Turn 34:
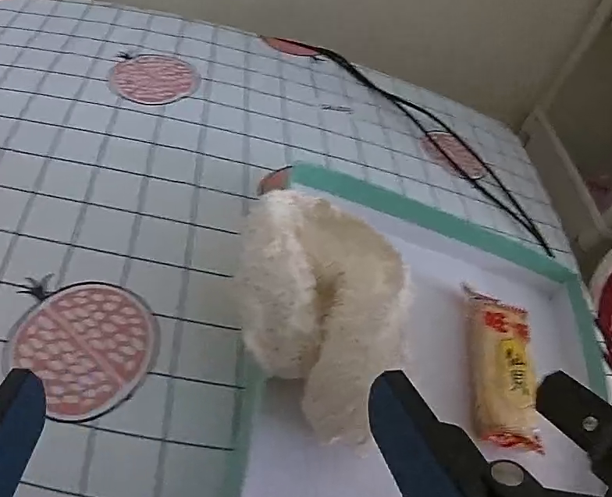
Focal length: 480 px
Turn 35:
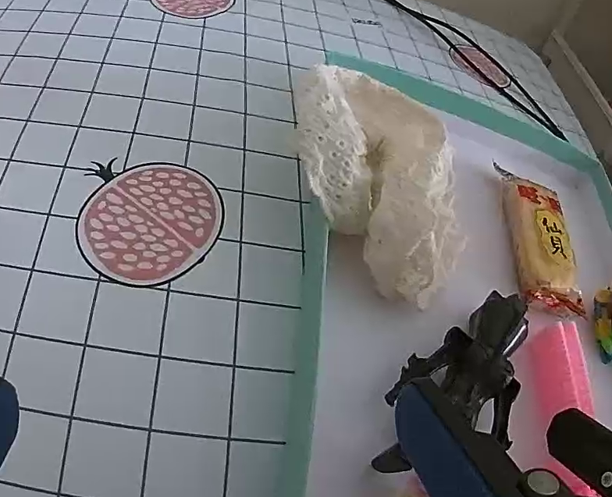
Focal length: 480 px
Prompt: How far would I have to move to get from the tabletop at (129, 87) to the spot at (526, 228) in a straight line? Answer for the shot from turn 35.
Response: approx 9.4 in

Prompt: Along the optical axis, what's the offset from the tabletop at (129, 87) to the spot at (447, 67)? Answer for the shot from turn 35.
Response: The spot at (447, 67) is 5.0 in farther back.

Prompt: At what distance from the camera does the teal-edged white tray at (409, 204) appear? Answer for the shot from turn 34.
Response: Looks like 11.3 in.

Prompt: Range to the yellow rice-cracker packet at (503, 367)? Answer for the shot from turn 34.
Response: About 9.2 in.

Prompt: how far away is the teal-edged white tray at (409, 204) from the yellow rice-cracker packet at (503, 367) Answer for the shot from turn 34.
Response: Approximately 4.4 in.

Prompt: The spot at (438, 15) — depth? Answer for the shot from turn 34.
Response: I'd estimate 19.3 in.

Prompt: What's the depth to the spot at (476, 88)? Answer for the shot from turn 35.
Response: Looks like 14.6 in.

